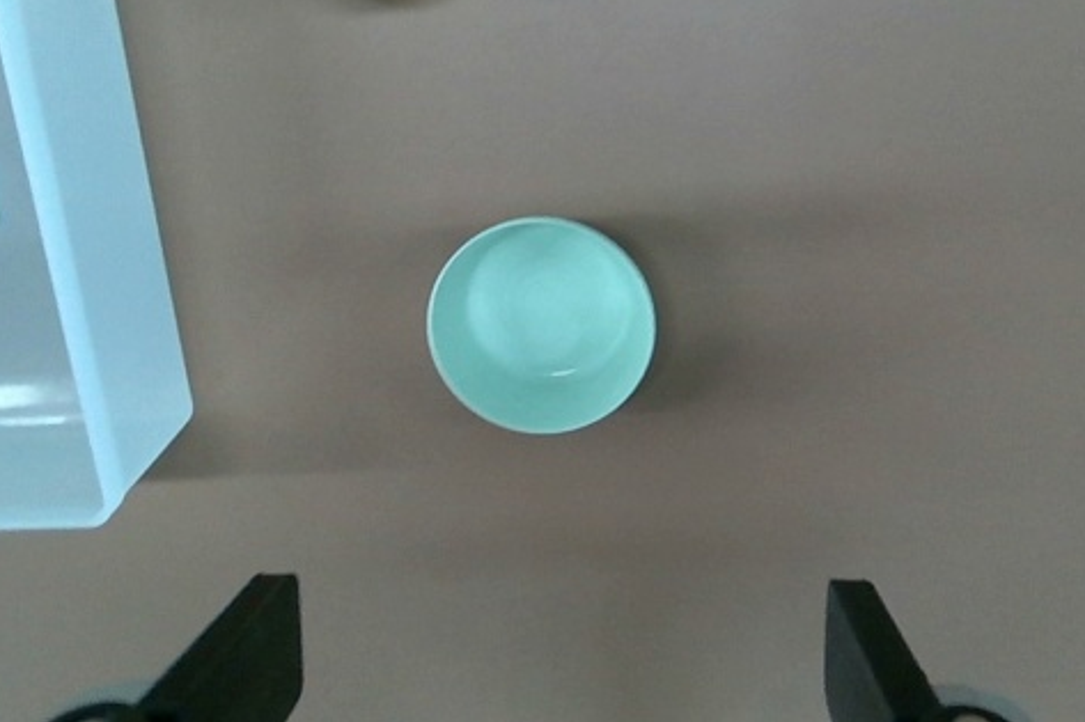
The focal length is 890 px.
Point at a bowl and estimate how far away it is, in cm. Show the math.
Pixel: (542, 328)
Edge pixels: (427, 325), (654, 325)
Apparent size = 654 - 427 = 227 px
Actual size ~ 12.6 cm
Depth = focal length * actual size / apparent size = 890 * 12.6 / 227 = 49.4 cm
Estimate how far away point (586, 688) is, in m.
0.594
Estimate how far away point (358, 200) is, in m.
0.505
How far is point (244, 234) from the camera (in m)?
0.512
